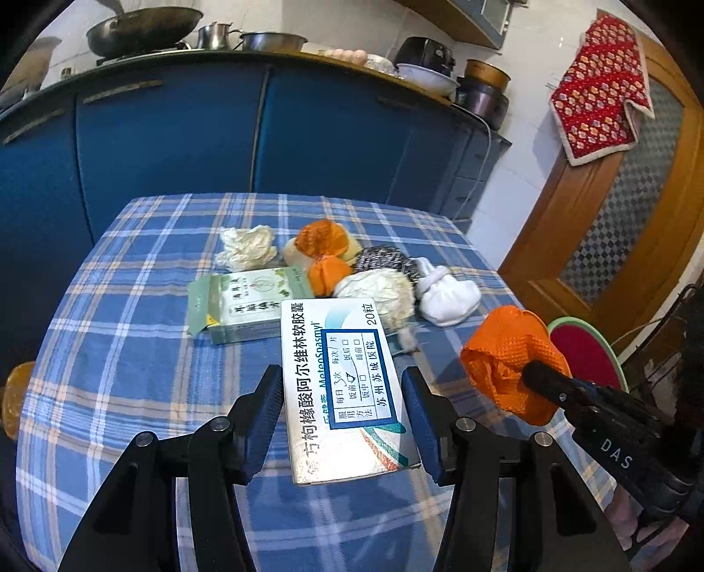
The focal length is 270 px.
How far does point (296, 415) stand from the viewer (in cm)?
9.8

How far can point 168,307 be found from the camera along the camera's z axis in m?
0.201

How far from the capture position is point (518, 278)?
1.218 metres

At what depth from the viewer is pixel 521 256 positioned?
1.168 meters

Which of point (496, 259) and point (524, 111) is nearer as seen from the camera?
point (524, 111)

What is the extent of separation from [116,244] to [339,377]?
32.0cm

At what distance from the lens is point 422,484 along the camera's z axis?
144mm

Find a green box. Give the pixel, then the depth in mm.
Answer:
(247, 308), 190 mm

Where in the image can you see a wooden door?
(616, 220)

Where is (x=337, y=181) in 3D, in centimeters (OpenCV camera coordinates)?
(-2.2, -32.3, 68.8)

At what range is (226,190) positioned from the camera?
1.691ft

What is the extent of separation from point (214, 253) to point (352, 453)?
24.8 cm

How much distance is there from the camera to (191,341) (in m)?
0.185

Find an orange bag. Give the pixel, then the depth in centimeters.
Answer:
[324,255], 24.7 centimeters

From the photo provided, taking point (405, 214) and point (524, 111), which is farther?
point (524, 111)

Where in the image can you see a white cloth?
(445, 295)

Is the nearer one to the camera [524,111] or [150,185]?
[150,185]

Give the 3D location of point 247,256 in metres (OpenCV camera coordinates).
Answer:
(-0.081, -0.037, 0.211)

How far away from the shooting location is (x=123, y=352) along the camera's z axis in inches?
6.21

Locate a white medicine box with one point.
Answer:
(343,387)

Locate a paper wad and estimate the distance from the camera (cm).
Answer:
[247, 247], 20.9 cm

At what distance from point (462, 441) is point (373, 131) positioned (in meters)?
0.750

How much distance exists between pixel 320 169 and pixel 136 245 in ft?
1.642
